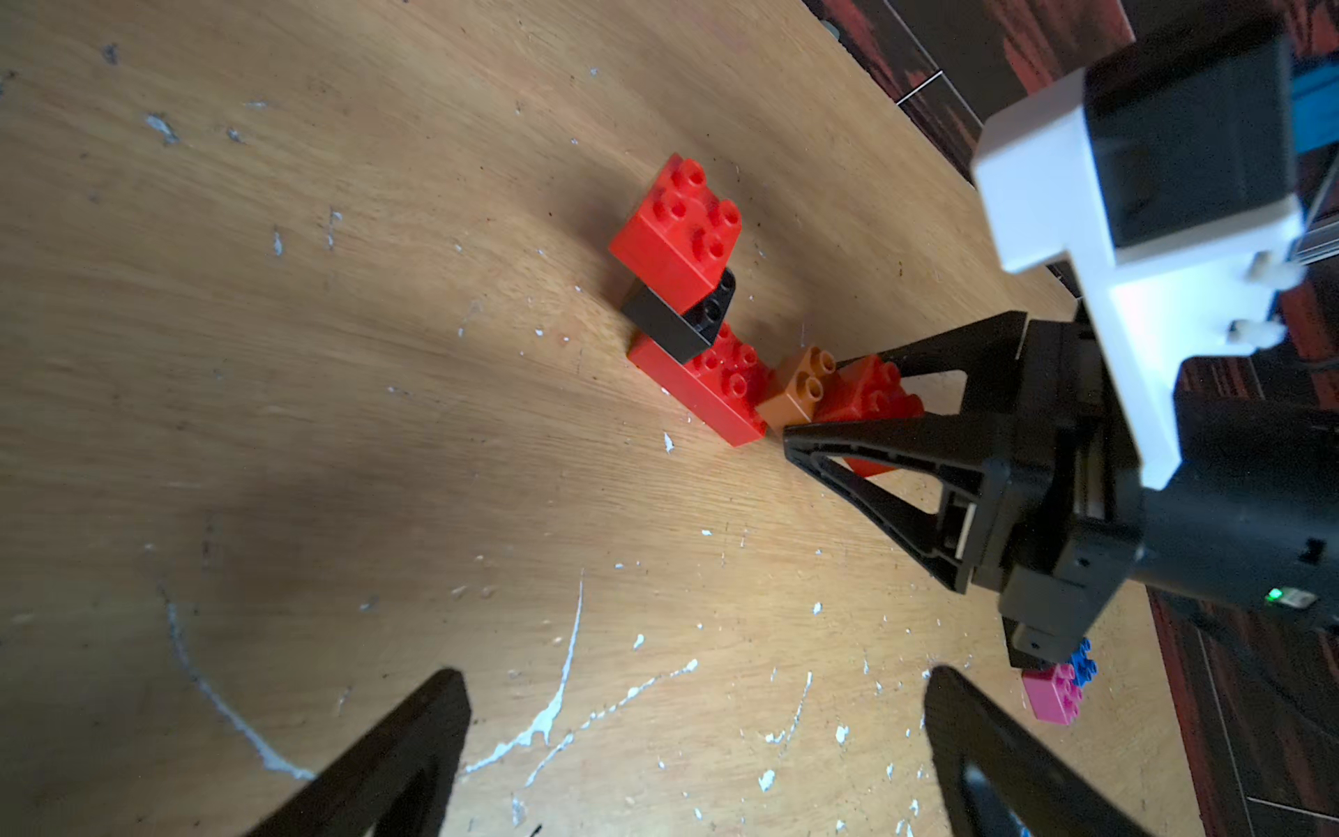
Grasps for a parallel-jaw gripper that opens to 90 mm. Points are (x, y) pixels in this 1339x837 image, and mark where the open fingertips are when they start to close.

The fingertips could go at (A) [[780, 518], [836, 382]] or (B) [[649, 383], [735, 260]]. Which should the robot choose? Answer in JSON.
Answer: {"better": "B", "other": "off_balance"}

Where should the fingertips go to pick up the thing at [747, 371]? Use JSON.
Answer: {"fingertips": [[693, 451], [733, 309]]}

